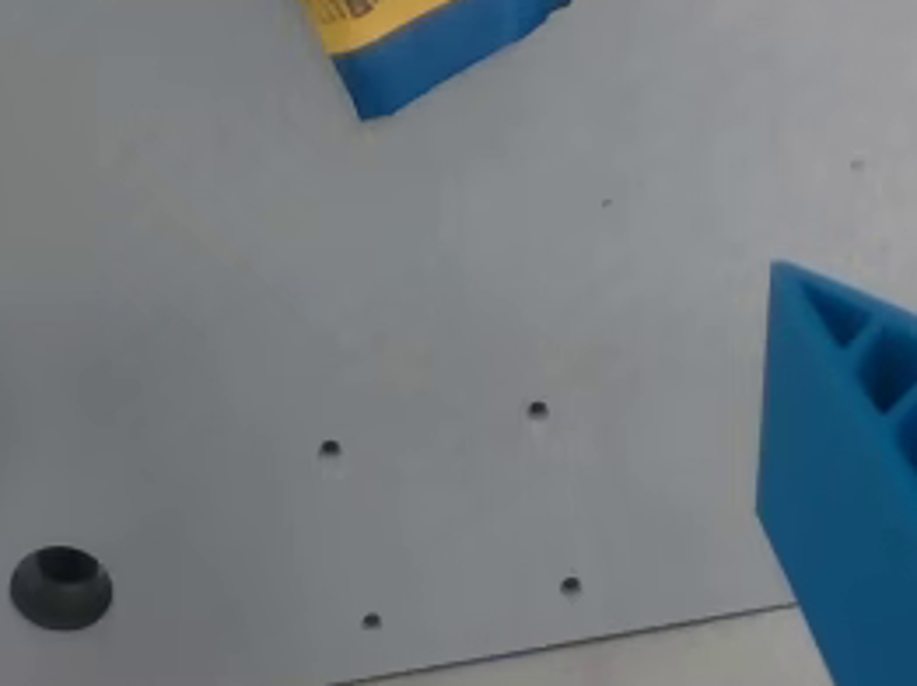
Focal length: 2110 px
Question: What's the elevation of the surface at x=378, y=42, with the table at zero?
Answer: 18 millimetres

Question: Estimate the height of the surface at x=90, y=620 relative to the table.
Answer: 0 millimetres

